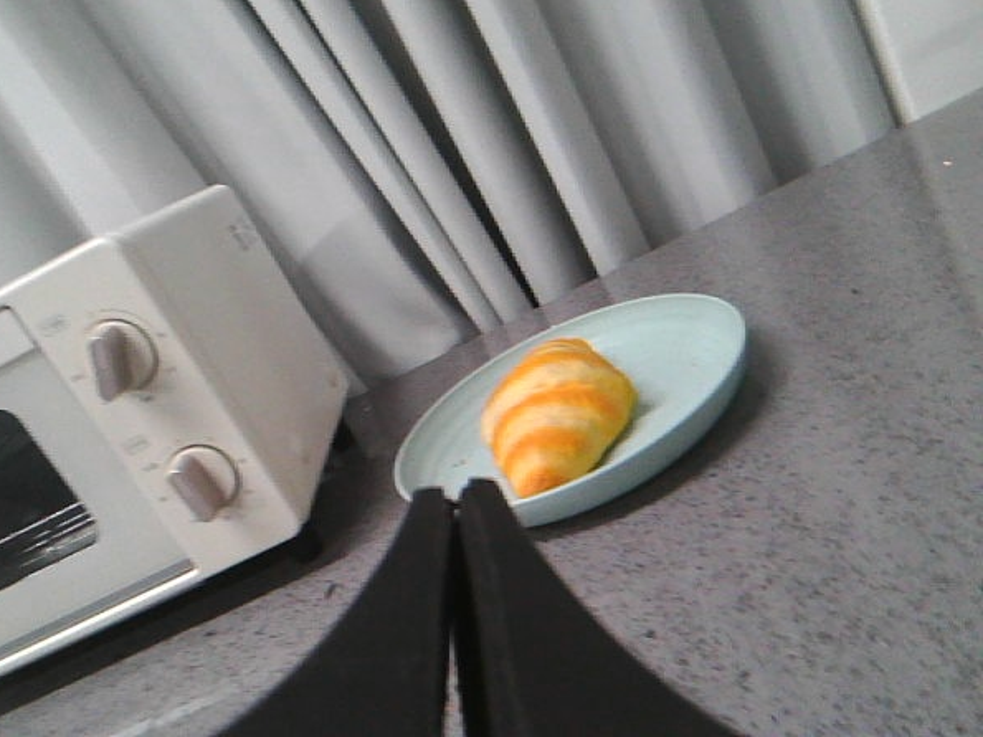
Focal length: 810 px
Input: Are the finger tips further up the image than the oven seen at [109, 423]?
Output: No.
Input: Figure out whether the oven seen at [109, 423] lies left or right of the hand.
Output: Should be left.
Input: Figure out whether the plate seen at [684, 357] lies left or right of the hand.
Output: Should be right.
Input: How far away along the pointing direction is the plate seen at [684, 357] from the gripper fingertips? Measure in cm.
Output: Roughly 30.9 cm.
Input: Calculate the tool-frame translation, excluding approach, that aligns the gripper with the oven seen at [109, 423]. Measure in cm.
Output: Go 17.3 cm left and 12.0 cm down.
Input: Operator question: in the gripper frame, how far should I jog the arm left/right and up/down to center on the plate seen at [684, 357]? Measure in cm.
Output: It's 12.7 cm right and 10.3 cm down.
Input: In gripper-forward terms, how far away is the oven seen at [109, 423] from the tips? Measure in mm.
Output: 268 mm in the pointing direction.
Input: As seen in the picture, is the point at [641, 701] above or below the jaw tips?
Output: The point at [641, 701] appears below the jaw tips in the picture.
